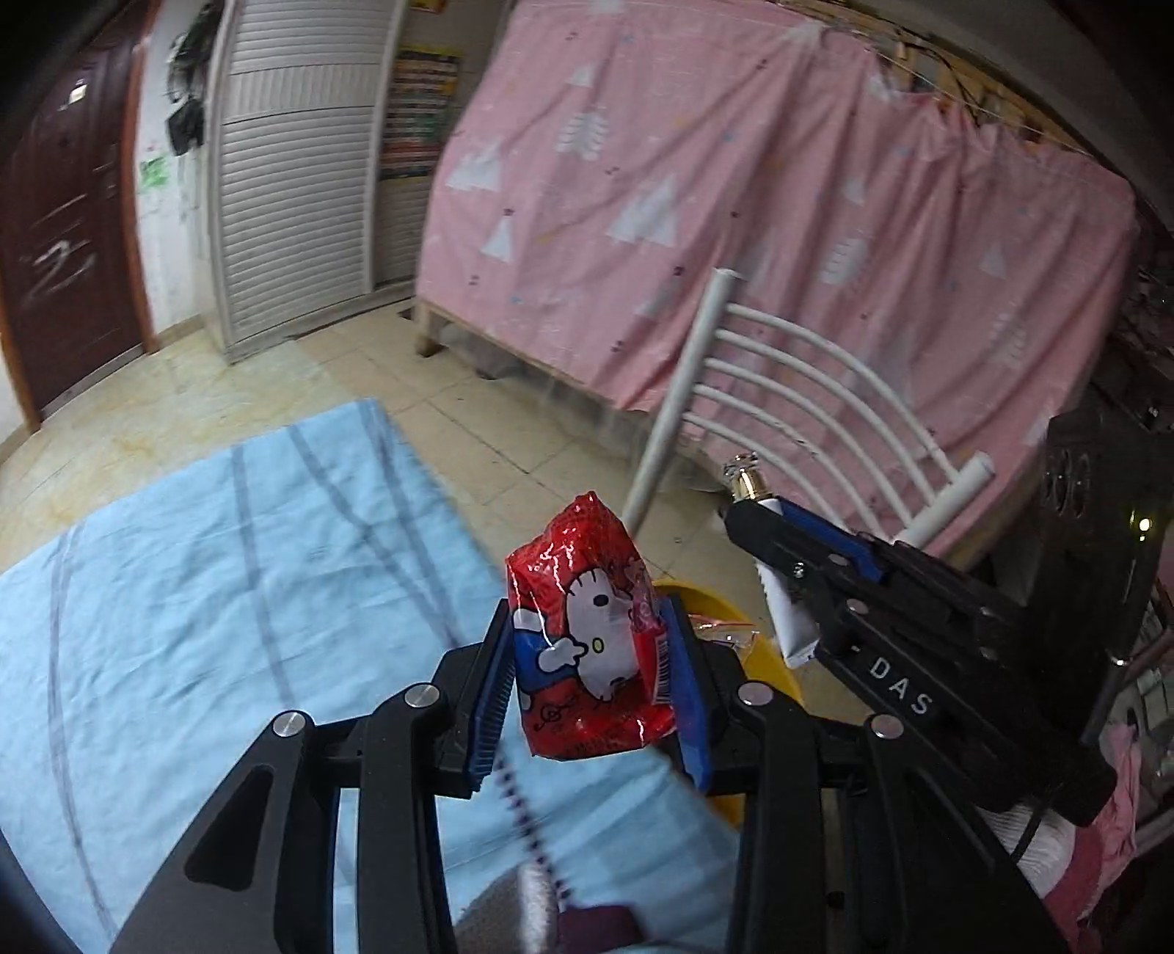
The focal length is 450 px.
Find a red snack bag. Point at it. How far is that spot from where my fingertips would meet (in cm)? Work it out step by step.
Where the fingertips would meet: at (589, 617), depth ≈ 13.1 cm
Red snack bag: at (588, 630), depth ≈ 10.3 cm
Forward = object depth − fingertip depth = 10.3 − 13.1 = -2.8 cm
Right of the fingertips ≈ 0.0 cm
Down from the fingertips ≈ -0.4 cm
Distance = √(forward² + right² + down²) = √((-2.8)² + 0.0² + (-0.4)²) = 2.8 cm
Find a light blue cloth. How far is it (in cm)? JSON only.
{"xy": [303, 568], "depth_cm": 19.3}
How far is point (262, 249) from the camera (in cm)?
120.5
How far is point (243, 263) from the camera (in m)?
1.172
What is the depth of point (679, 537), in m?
1.313
